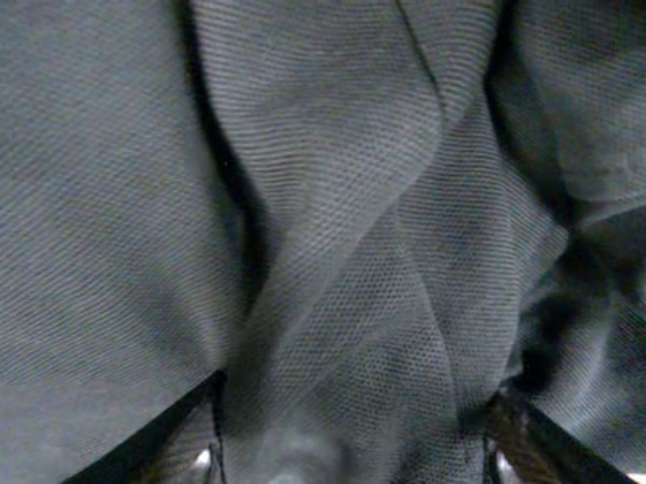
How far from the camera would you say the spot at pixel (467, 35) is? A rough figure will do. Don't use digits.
three inches
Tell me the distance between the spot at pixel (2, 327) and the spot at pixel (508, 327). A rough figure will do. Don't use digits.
four inches
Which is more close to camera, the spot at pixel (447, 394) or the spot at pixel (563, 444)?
the spot at pixel (563, 444)
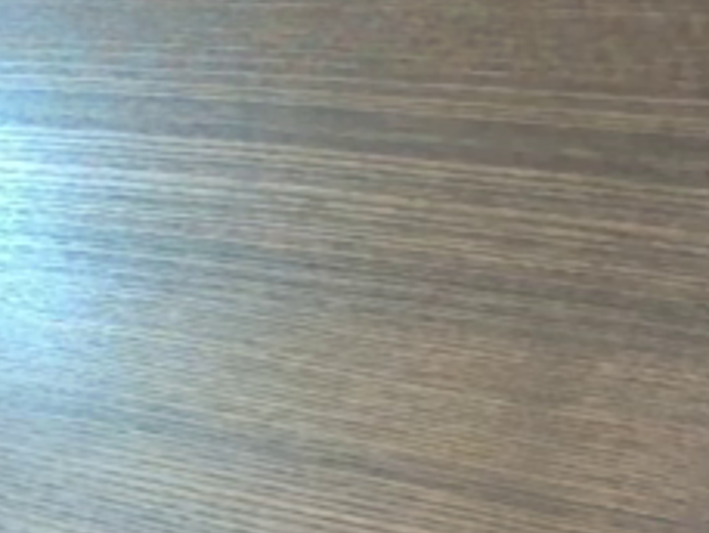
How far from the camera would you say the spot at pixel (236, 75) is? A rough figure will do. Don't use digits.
thirteen inches
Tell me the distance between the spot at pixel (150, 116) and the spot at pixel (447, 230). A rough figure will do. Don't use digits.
four inches
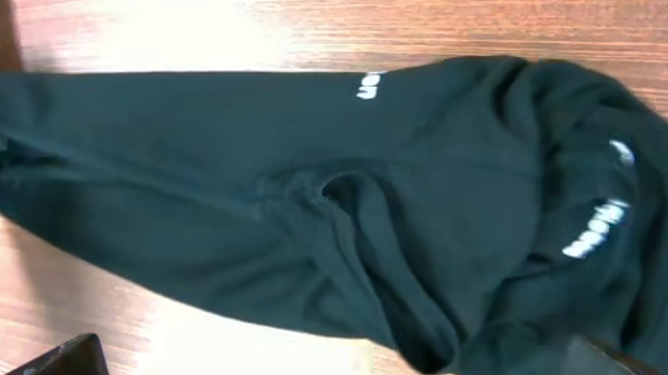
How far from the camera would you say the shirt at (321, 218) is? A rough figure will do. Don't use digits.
thirteen inches
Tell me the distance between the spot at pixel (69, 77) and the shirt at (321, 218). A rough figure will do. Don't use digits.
eleven inches
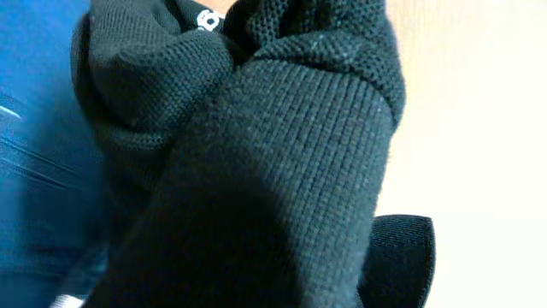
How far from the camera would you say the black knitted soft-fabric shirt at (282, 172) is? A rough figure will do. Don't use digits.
three inches
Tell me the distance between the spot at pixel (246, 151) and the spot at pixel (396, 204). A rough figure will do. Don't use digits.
fifteen inches
